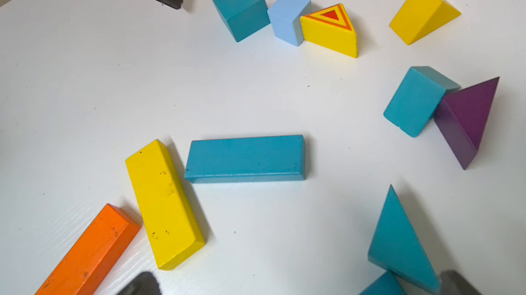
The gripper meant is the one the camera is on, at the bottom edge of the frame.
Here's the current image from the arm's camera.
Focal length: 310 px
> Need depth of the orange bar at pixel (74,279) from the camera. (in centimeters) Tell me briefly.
Maybe 21 cm.
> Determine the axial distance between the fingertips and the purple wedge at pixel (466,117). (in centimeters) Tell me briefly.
12 cm along the approach axis.
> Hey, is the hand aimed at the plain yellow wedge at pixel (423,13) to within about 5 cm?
no
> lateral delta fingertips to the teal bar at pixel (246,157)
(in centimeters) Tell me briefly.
Estimate: 4 cm to the left.
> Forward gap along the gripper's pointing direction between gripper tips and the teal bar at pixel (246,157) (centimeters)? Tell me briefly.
13 cm from the fingertips.
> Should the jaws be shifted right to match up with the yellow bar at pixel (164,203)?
no
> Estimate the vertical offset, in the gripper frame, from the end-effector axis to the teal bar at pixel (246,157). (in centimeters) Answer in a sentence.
For the arm to point straight at the teal bar at pixel (246,157), its up/down shift in the gripper's own frame is 4 cm down.
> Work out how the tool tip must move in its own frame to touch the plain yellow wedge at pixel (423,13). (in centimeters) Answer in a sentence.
Move the gripper 11 cm to the right, 4 cm up and 21 cm forward.
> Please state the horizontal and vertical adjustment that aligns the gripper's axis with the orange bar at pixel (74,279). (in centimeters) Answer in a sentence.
In the gripper's frame, pointing the fingers straight at the orange bar at pixel (74,279) calls for a shift of 15 cm to the left and 10 cm down.
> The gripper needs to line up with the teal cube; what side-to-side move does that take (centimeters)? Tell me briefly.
Estimate: 9 cm to the right.
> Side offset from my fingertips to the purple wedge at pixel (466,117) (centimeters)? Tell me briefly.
Looks like 11 cm to the right.
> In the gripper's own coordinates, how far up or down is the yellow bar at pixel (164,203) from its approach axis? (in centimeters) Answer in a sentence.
For the arm to point straight at the yellow bar at pixel (164,203), its up/down shift in the tool frame is 7 cm down.
